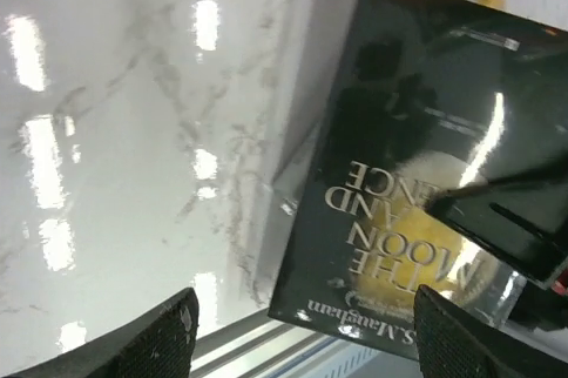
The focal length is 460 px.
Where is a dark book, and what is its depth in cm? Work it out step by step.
Position in the image: (457, 93)
Edges: (401, 355), (502, 12)
Span in the image = √((502 - 401)² + (355 - 12)²) = 358 px
Real span ≈ 21.3 cm
Distance = focal length × real span / span in the image = 460 × 21.3 / 358 = 27.4 cm
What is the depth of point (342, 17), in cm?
29.3
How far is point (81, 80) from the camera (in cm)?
19.5
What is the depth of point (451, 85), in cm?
25.2
